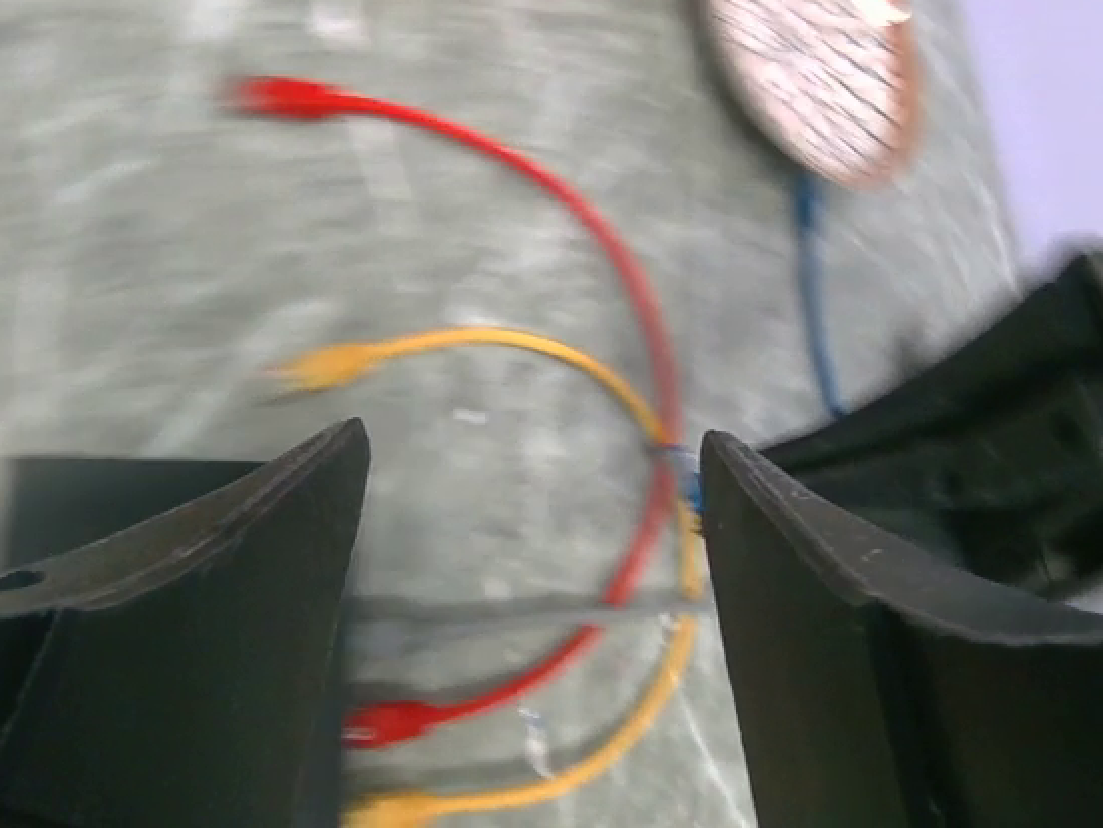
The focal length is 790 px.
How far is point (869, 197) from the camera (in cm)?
53.8
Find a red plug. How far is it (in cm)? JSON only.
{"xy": [287, 97], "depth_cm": 28.1}
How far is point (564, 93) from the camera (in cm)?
37.4
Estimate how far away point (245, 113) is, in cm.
27.7
